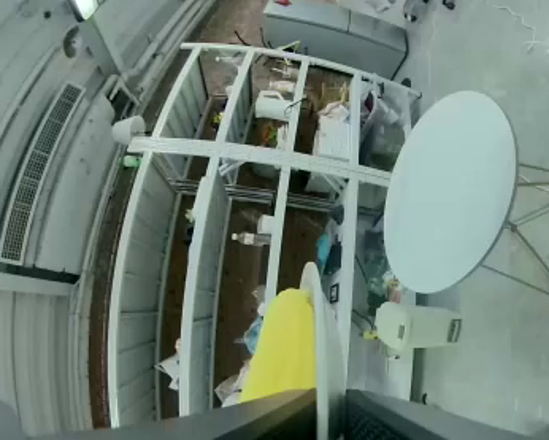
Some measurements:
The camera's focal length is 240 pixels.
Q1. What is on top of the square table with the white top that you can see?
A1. The white tabletop is round, and it's empty.

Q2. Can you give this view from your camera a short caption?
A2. A white-framed shelving unit holding assorted items stands beside a round white table on a grey floor.

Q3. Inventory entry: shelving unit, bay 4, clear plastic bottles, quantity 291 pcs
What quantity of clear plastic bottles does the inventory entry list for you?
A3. The entry lists 291 pcs of clear plastic bottles.

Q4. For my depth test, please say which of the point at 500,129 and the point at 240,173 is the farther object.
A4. the point at 240,173

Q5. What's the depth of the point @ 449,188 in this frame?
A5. 0.43 m

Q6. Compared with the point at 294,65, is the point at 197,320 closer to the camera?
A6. yes

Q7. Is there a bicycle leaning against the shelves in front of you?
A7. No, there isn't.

